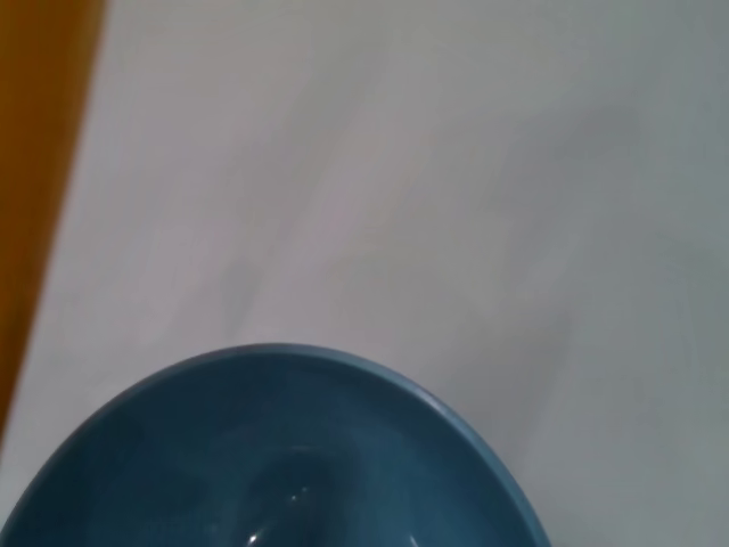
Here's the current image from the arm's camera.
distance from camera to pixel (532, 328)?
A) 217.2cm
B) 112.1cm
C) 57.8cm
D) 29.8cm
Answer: D) 29.8cm
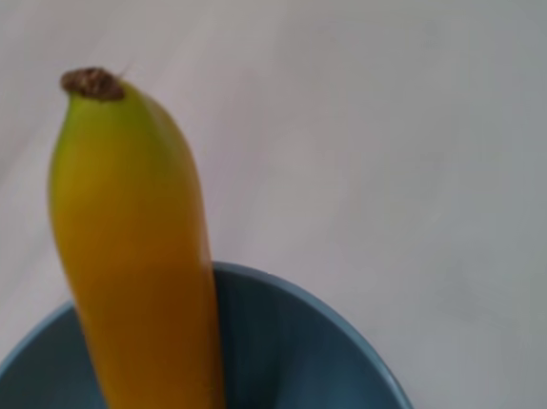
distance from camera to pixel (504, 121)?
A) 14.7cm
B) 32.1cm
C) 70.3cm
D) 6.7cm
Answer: B) 32.1cm
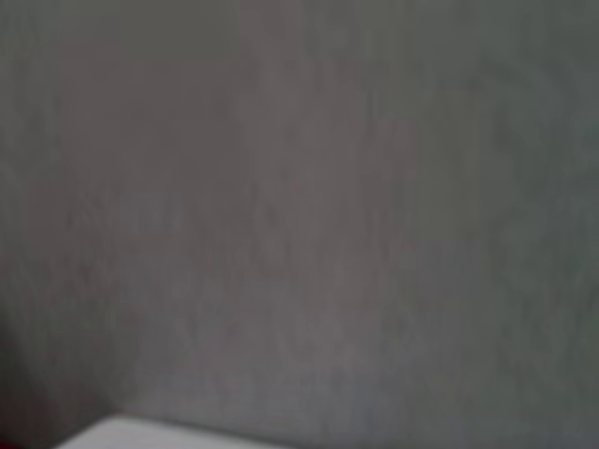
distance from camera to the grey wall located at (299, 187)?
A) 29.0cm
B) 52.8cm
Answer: B) 52.8cm
